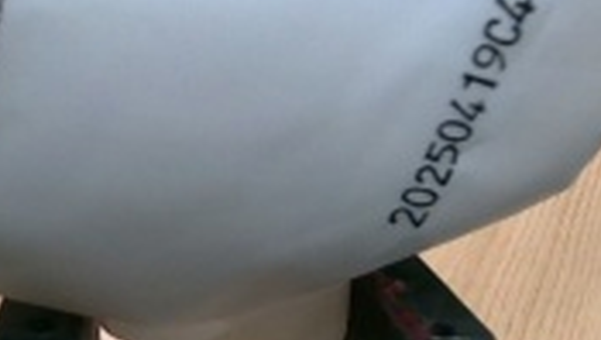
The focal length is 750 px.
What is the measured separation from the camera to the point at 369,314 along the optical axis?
0.083m

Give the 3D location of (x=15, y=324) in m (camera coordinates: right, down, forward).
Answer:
(-0.027, 0.015, 0.067)

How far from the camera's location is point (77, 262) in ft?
0.200

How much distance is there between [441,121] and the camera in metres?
0.068

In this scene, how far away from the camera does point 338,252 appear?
0.231 ft

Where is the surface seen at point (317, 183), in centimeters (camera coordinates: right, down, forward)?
(0.1, 0.1, 6.6)

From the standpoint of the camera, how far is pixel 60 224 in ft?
0.191

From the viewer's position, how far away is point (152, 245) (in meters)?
0.062

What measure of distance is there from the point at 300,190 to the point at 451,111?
0.014 meters

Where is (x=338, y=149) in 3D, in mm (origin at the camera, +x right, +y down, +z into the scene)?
(3, -2, 65)

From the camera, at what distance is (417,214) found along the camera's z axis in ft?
0.235

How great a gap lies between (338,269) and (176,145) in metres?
0.022

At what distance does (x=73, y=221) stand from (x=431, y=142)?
3.1 centimetres

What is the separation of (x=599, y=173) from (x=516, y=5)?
217mm

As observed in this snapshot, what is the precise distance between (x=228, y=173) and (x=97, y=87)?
0.013 metres

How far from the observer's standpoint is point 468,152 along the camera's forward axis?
71mm

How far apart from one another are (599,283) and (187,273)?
0.185 metres

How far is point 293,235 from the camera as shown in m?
0.067
